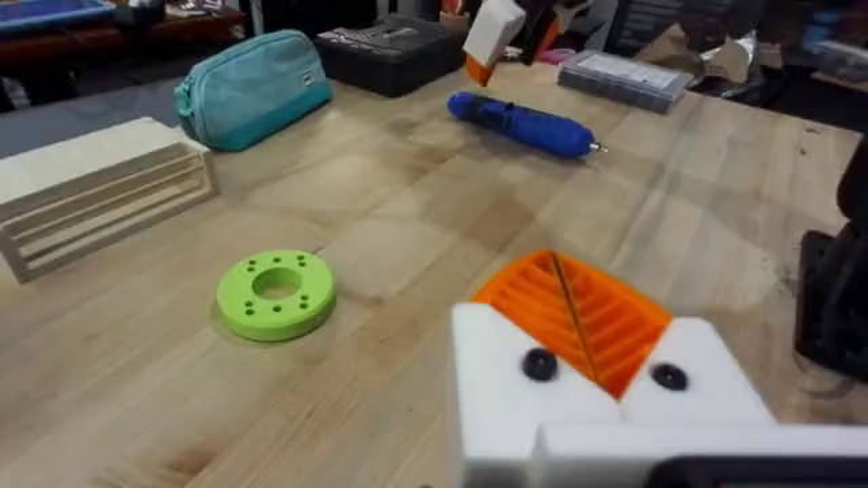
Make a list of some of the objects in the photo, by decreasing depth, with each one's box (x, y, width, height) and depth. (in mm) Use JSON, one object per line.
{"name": "brown cardboard piece", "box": [755, 42, 29, 27], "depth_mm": 1360}
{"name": "black plastic case", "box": [315, 15, 150, 83], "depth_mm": 730}
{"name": "blue electric screwdriver", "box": [448, 92, 158, 67], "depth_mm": 607}
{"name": "teal pencil case", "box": [174, 30, 158, 122], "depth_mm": 580}
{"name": "wooden box", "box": [0, 118, 218, 165], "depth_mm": 418}
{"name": "green plastic ring", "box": [217, 251, 119, 91], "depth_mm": 396}

